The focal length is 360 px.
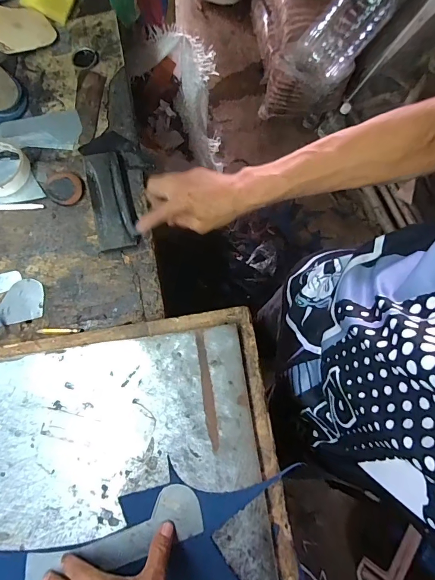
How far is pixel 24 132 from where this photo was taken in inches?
21.90

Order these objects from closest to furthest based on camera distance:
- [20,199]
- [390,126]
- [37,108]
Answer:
[390,126], [20,199], [37,108]

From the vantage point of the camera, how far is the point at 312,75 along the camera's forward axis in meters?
1.318

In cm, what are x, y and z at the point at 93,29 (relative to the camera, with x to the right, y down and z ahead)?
(-22.0, -46.4, 59.3)

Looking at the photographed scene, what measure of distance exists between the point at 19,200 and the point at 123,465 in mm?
390

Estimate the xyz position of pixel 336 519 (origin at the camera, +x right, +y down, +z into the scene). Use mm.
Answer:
(395, 764, 1331)

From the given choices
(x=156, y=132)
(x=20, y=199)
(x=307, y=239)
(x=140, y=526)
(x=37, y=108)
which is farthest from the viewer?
(x=307, y=239)

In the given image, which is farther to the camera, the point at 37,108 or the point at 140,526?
the point at 37,108

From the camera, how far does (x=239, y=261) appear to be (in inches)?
54.33

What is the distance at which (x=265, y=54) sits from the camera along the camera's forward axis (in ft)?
4.949

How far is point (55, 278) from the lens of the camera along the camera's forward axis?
1.643 ft

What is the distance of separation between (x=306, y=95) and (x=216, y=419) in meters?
1.347

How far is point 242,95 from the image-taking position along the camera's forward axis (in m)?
1.593

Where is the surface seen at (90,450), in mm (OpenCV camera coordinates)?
(-154, 191, 450)

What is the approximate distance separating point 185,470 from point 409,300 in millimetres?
310

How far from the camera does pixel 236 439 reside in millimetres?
450

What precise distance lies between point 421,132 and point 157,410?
42.6 cm

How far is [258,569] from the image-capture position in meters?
0.435

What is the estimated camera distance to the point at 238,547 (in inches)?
17.24

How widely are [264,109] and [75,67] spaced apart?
1.083 meters

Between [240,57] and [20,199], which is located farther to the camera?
[240,57]

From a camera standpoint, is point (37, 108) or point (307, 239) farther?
point (307, 239)

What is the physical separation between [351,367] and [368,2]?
1359 millimetres
